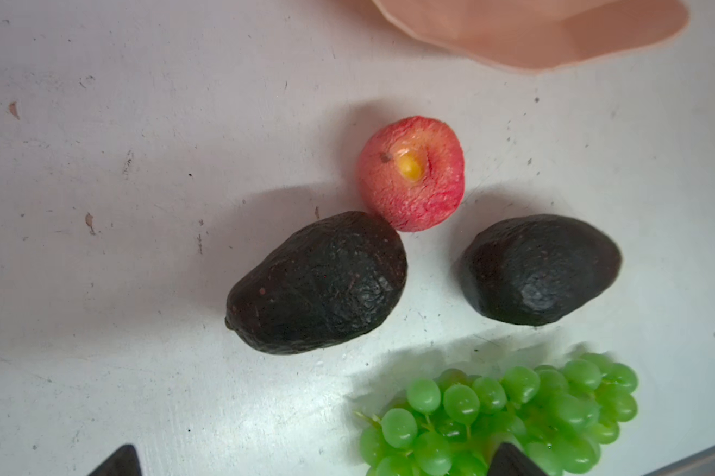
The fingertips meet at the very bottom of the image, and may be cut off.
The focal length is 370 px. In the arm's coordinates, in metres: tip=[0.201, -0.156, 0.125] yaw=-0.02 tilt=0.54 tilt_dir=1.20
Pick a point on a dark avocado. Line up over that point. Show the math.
Dark avocado: pixel (321, 292)
Going straight down, the gripper lands at: (266, 364)
Error right in the image: about 0.019 m
Error up in the image: about 0.040 m
Image right, in the arm's axes = (cos(yaw), sin(yaw)) = (cos(-0.02), sin(-0.02)) = (1.000, -0.020)
Image up, in the arm's axes = (-sin(yaw), cos(yaw)) = (0.020, 1.000)
Move = error right * image right + error up * image up = 0.019 * (1.000, -0.020) + 0.040 * (0.020, 1.000) = (0.020, 0.040) m
Target = tip + move = (0.201, -0.156) + (0.020, 0.040) = (0.221, -0.116) m
Length of the move = sqrt(0.020^2 + 0.040^2) = 0.045 m
Already lined up (within 0.02 m)? 0.045 >= 0.02, so no
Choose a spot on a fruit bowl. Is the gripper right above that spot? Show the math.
Fruit bowl: pixel (527, 5)
Going straight down, the gripper lands at: (266, 364)
Error right in the image: about 0.157 m
Error up in the image: about 0.201 m
Image right, in the arm's axes = (cos(yaw), sin(yaw)) = (cos(-0.02), sin(-0.02)) = (1.000, -0.020)
Image up, in the arm's axes = (-sin(yaw), cos(yaw)) = (0.020, 1.000)
Move = error right * image right + error up * image up = 0.157 * (1.000, -0.020) + 0.201 * (0.020, 1.000) = (0.161, 0.198) m
Target = tip + move = (0.201, -0.156) + (0.161, 0.198) = (0.362, 0.042) m
Length of the move = sqrt(0.161^2 + 0.198^2) = 0.255 m
Lined up (within 0.02 m)? 0.255 >= 0.02, so no
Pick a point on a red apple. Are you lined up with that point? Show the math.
Red apple: pixel (412, 157)
Going straight down, the gripper lands at: (266, 364)
Error right in the image: about 0.067 m
Error up in the image: about 0.101 m
Image right, in the arm's axes = (cos(yaw), sin(yaw)) = (cos(-0.02), sin(-0.02)) = (1.000, -0.020)
Image up, in the arm's axes = (-sin(yaw), cos(yaw)) = (0.020, 1.000)
Move = error right * image right + error up * image up = 0.067 * (1.000, -0.020) + 0.101 * (0.020, 1.000) = (0.069, 0.100) m
Target = tip + move = (0.201, -0.156) + (0.069, 0.100) = (0.270, -0.056) m
Length of the move = sqrt(0.069^2 + 0.100^2) = 0.121 m
Lined up (within 0.02 m)? 0.121 >= 0.02, so no
